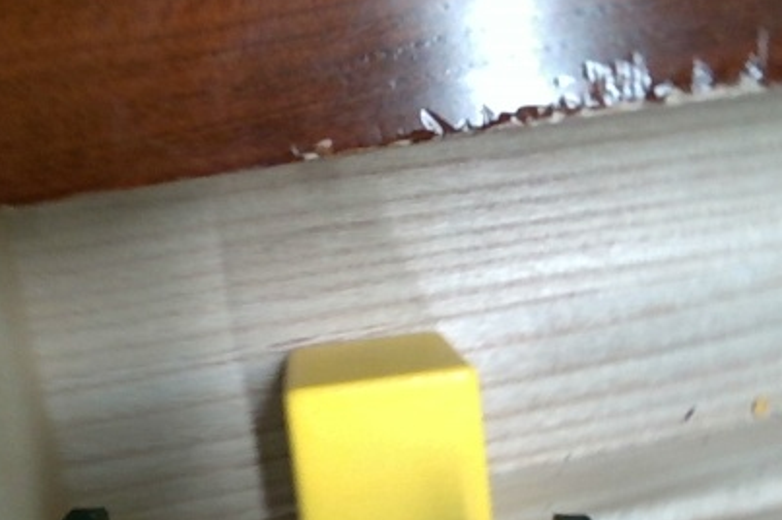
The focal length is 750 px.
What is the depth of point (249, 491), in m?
0.235
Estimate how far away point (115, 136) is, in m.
0.139
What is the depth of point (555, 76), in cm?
14.7
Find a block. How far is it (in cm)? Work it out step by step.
Location: (387, 449)
Endpoints: (291, 462), (485, 436)
Apparent size = √((485 - 291)² + (462 - 436)²) = 196 px
Actual size ≈ 5.0 cm
Depth = focal length · actual size / apparent size = 750 · 5.0 / 196 = 19.1 cm
